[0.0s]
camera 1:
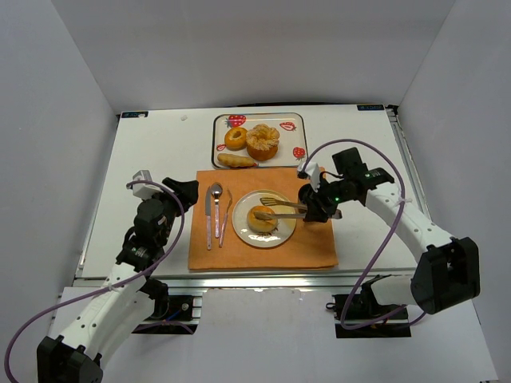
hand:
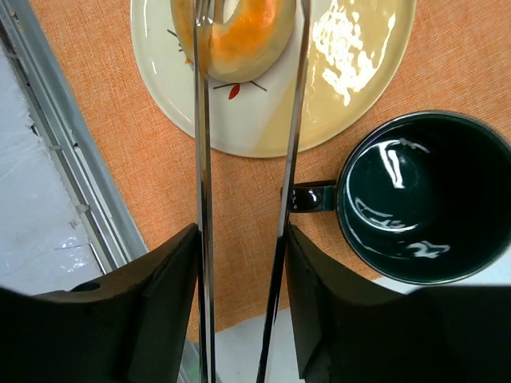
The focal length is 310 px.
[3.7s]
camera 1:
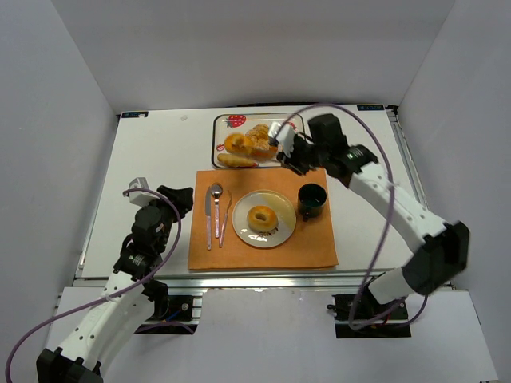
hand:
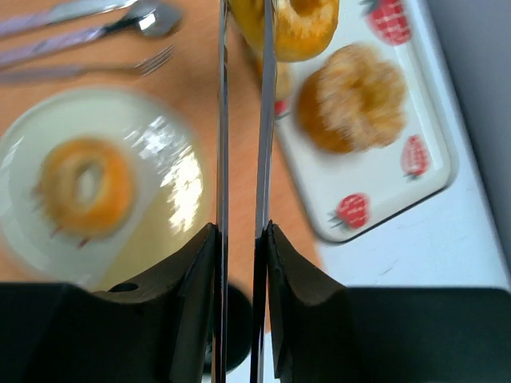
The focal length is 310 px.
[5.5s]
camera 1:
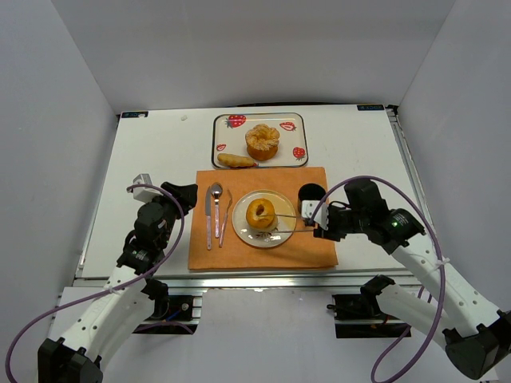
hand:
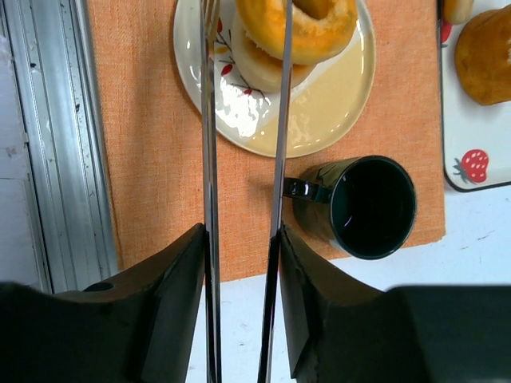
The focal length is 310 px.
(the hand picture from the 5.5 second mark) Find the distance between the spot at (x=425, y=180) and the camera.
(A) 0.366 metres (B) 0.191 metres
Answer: A
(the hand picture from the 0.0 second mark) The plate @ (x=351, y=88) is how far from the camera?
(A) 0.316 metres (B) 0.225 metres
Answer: B
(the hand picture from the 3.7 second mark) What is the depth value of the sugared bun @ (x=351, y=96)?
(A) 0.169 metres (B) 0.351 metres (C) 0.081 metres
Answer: B
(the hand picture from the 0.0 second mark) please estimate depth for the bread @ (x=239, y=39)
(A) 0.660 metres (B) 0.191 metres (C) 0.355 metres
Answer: B
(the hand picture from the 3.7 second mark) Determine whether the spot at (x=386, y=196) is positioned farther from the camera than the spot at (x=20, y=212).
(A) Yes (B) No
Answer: A
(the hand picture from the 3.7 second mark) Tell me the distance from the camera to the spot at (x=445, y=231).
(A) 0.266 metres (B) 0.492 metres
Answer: B
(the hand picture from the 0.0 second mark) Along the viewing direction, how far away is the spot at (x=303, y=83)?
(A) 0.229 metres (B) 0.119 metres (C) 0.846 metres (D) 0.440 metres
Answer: A
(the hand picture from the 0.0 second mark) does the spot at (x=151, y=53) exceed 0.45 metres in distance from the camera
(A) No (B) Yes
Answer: A
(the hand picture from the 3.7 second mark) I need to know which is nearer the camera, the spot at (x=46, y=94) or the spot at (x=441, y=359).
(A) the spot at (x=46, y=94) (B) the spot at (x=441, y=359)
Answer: B
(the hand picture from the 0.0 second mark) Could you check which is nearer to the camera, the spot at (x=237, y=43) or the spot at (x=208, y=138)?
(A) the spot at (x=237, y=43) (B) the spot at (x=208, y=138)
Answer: A
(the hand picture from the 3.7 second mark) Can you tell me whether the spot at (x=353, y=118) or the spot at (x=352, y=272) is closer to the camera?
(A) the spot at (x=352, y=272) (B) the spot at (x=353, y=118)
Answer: B
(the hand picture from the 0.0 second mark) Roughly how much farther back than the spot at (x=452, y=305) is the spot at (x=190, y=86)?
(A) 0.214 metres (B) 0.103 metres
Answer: A
